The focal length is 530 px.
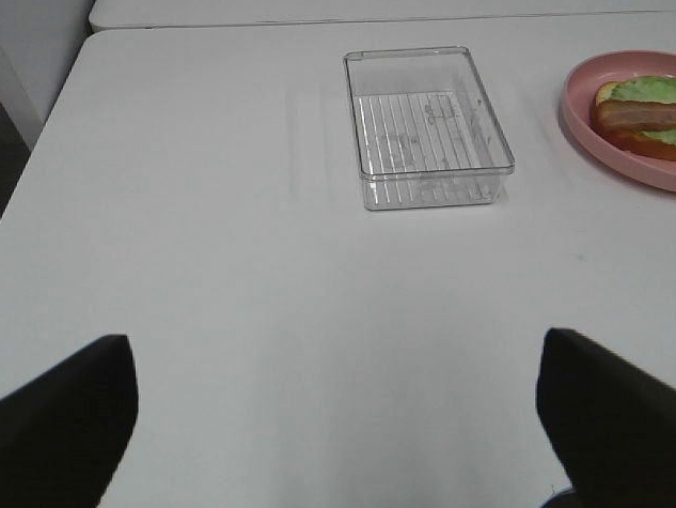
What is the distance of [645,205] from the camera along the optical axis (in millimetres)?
483

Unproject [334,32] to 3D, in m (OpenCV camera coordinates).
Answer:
(-0.004, -0.283, 0.666)

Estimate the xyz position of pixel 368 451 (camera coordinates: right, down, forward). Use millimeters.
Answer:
(20, 128, 350)

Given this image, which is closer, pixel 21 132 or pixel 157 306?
pixel 157 306

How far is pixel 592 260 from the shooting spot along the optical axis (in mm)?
446

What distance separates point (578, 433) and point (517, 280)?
1.121ft

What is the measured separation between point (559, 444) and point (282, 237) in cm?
36.3

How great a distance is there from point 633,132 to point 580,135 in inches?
1.82

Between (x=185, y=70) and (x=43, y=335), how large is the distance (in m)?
0.353

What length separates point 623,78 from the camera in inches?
23.14

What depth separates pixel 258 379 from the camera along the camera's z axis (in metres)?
0.381

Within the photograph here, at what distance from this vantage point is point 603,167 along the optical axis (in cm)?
51.5

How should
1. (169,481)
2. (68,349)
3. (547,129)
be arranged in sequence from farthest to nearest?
1. (547,129)
2. (68,349)
3. (169,481)

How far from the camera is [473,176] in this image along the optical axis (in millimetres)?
456

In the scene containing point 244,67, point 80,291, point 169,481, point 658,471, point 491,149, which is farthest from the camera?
point 244,67

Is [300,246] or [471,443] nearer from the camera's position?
[471,443]

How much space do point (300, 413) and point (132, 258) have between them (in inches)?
7.80

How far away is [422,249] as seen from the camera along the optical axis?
1.487 feet

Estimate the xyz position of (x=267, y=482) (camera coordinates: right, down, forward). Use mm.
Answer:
(-44, 142, 338)

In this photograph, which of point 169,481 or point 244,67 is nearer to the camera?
point 169,481

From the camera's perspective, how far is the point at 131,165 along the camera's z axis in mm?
517

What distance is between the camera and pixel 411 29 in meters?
0.671
